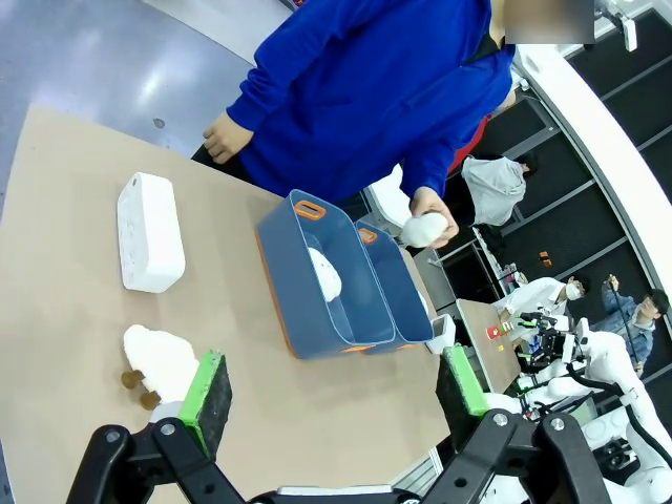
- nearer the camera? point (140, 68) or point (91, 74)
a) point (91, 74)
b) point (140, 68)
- a)
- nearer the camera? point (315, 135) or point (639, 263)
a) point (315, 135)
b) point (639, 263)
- a)
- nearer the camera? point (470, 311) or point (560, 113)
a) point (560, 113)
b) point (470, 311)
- b)
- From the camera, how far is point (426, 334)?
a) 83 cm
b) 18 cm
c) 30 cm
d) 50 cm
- a)
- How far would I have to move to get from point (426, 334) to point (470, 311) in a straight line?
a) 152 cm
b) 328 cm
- a)
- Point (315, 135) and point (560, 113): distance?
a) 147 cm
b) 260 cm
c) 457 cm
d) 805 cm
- c)
